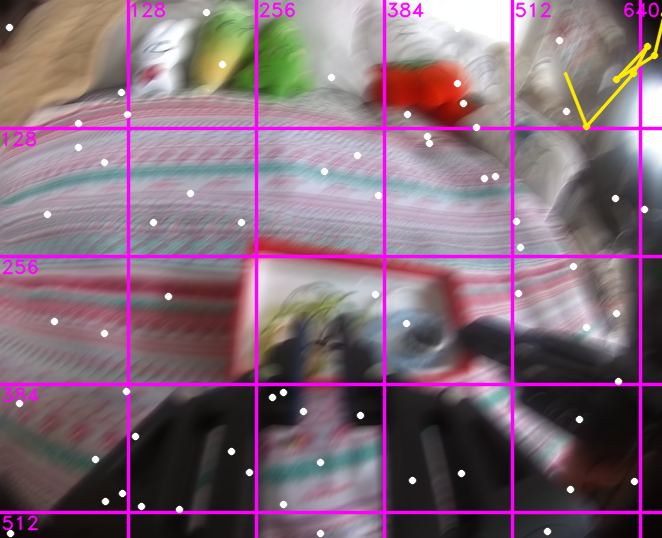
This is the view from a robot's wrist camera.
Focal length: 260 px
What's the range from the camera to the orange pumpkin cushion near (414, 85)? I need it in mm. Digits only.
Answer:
564
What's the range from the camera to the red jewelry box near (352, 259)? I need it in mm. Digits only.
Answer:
194
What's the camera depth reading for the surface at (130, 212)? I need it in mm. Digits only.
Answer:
195
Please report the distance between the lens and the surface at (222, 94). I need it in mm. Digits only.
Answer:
409
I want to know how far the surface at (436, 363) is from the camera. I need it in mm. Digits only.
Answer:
174
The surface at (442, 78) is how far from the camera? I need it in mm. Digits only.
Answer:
550
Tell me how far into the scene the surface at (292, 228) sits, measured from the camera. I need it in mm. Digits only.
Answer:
248
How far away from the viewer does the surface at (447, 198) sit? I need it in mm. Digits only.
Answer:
375
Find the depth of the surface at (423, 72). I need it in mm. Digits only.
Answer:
554
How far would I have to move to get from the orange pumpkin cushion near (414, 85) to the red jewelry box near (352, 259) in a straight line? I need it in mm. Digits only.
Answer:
667
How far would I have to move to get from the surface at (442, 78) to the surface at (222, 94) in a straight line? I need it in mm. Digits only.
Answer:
614
